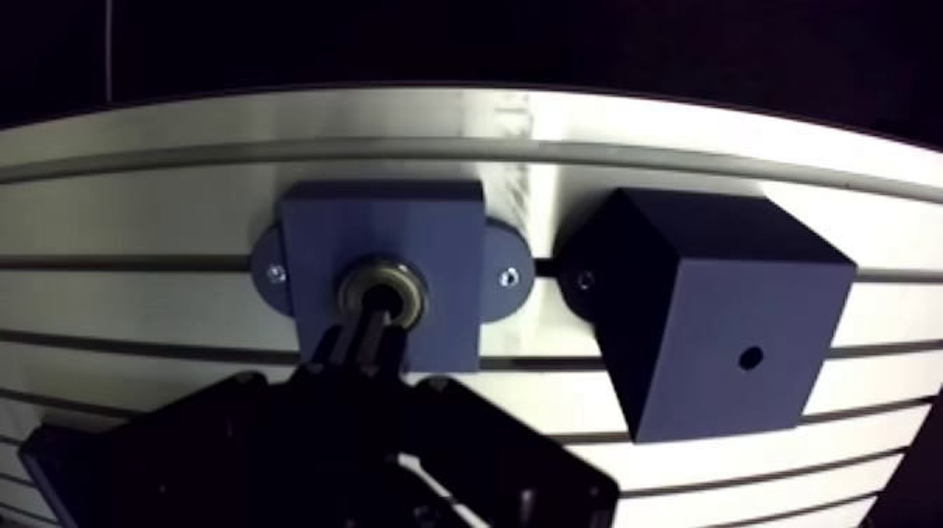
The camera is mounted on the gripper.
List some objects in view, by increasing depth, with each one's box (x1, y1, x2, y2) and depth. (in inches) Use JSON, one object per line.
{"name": "blue box", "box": [560, 190, 856, 442], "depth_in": 6.2}
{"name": "blue box", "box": [279, 180, 486, 372], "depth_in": 7.6}

